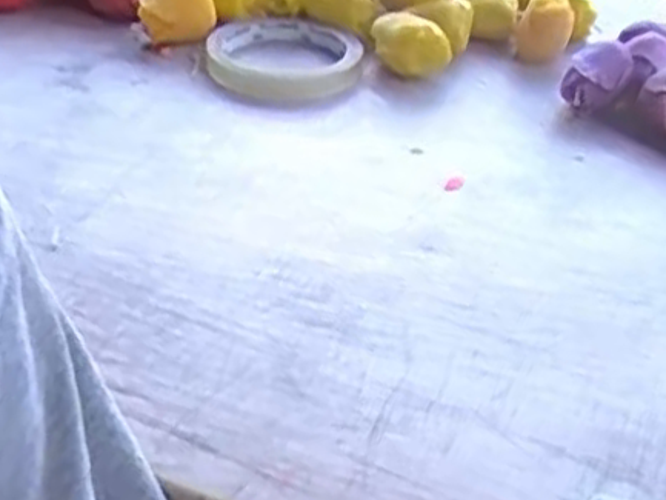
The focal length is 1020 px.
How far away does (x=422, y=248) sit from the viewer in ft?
1.48

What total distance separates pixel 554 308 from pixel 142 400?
17.1 centimetres

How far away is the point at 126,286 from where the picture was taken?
0.42m

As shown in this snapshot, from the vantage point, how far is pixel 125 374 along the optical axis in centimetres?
38.0

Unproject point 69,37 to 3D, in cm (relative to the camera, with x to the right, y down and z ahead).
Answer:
(-15.7, -12.7, 61.2)

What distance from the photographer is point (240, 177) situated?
492mm

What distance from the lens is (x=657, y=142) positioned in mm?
549

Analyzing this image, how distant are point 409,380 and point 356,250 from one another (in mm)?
83

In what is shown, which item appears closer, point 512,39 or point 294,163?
point 294,163

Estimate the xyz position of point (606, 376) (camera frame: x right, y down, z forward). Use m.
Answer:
(0.105, 0.049, 0.393)

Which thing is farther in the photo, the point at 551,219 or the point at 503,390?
the point at 551,219

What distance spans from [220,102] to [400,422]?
25.6cm

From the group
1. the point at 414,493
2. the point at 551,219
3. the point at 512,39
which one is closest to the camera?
the point at 414,493

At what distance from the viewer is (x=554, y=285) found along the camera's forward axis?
0.44 meters

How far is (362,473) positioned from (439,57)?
0.31 metres

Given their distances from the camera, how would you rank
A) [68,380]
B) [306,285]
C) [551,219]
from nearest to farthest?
[68,380] → [306,285] → [551,219]

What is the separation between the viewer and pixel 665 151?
0.55 meters

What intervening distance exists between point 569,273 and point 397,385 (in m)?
0.11

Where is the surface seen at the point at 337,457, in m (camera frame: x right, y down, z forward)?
(0.002, 0.071, 0.355)

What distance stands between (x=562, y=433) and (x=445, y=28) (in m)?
0.30

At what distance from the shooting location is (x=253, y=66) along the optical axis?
602 mm

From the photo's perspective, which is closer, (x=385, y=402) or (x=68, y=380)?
(x=68, y=380)

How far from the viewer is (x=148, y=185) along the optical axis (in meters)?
0.48
